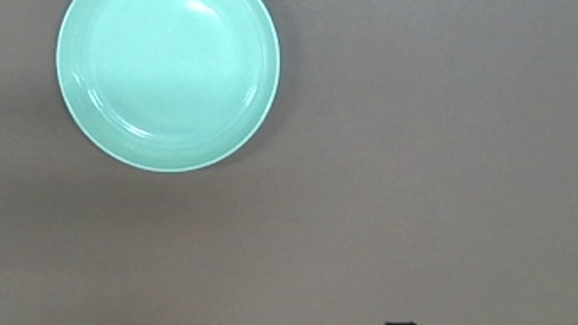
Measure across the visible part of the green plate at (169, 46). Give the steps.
Physical size ≈ 19.7 cm
Edges: (58, 60), (278, 60)
Size in the image = 278 - 58 = 220 px
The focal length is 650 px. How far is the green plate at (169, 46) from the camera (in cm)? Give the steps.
Distance = focal length · physical size / size in the image = 650 · 19.7 / 220 = 58.2 cm
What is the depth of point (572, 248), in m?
0.615
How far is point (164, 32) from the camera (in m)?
0.594
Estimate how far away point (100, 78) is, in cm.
59.9
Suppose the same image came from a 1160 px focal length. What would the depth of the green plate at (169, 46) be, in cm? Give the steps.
Distance = focal length · physical size / size in the image = 1160 · 19.7 / 220 = 103.9 cm
